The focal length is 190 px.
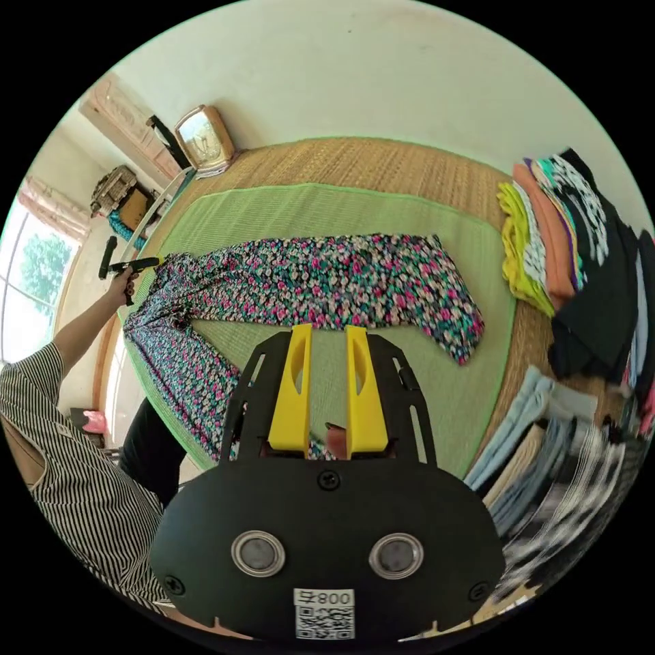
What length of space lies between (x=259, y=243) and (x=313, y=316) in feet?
0.601

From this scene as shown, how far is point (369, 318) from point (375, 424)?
0.208m

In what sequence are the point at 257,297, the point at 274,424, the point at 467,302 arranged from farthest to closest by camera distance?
the point at 257,297 → the point at 467,302 → the point at 274,424

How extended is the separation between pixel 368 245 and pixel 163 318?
19.24 inches

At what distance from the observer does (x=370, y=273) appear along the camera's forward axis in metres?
0.267

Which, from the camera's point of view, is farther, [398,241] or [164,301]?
[164,301]

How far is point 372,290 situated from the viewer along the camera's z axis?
264 mm

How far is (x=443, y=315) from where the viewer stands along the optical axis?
0.764 ft

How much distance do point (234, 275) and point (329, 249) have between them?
0.192 meters

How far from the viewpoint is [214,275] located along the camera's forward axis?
0.349 m

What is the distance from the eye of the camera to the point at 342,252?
27.9 centimetres

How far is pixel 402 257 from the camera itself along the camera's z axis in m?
0.257

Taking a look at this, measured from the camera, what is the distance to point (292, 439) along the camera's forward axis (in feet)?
0.199

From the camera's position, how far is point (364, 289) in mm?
268

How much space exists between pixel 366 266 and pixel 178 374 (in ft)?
1.386

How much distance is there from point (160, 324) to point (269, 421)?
0.511 meters

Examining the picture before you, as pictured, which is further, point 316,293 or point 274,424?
point 316,293

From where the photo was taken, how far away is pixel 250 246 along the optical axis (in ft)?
1.079

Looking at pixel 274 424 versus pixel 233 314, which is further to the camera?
pixel 233 314

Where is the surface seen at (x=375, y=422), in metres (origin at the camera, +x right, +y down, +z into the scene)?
(0.017, 0.033, 0.067)

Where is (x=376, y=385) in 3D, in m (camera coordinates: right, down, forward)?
(0.021, 0.022, 0.080)

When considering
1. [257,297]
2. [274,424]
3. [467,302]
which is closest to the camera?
[274,424]

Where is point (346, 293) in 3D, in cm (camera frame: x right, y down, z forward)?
(2.5, -5.9, 27.5)
